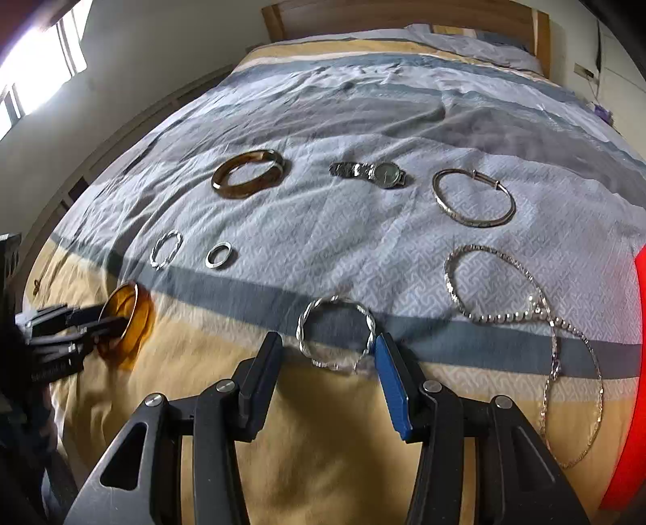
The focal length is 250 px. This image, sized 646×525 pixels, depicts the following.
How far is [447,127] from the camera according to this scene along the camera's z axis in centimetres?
21.9

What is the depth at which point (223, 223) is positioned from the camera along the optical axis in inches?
7.10

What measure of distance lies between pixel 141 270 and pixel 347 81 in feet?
1.587

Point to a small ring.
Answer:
(218, 255)

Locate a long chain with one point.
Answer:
(573, 388)

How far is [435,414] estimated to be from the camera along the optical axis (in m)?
0.061

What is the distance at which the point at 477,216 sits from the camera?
0.474 feet

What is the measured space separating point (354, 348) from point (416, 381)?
3.8 cm

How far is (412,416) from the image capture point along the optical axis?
0.065m

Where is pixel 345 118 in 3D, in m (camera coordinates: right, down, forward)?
(0.020, -0.188, 0.258)

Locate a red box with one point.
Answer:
(636, 431)

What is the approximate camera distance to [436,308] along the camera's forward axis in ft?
0.379

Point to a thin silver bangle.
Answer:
(473,198)

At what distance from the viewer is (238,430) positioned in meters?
0.061

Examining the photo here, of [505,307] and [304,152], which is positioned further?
[304,152]

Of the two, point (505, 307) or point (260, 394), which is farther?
point (505, 307)

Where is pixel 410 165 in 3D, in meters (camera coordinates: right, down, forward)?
(0.067, -0.091, 0.186)

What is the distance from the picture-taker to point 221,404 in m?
0.065

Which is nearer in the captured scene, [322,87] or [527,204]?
[527,204]

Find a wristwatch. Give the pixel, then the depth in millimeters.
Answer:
(370, 174), 185 millimeters

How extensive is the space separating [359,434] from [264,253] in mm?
116

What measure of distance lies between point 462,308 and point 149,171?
466 mm

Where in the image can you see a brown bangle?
(247, 173)
